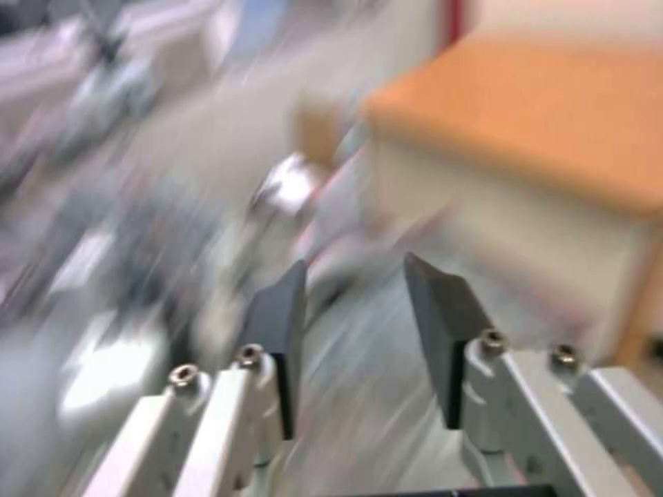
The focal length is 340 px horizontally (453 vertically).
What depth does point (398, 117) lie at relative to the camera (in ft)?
1.66

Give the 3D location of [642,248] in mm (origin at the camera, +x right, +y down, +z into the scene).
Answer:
(299, -1, 321)

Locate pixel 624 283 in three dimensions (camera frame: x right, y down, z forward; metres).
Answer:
(0.306, 0.026, 0.349)

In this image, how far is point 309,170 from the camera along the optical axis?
1298 millimetres

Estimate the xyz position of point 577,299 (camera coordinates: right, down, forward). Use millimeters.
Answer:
(295, 44, 401)

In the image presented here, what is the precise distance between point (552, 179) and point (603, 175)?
45mm

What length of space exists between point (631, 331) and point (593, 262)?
2.67 inches

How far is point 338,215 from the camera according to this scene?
0.82 metres

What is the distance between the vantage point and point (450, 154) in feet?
1.51

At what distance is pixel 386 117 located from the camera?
20.57 inches

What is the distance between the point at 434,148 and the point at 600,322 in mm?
256

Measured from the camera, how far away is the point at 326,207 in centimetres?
84.7

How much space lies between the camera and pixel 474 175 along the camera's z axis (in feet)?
1.46

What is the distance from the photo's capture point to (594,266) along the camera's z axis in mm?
367

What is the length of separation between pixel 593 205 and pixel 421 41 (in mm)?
906

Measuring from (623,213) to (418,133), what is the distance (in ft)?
0.82

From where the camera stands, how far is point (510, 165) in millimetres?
397

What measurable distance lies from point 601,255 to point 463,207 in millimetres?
168
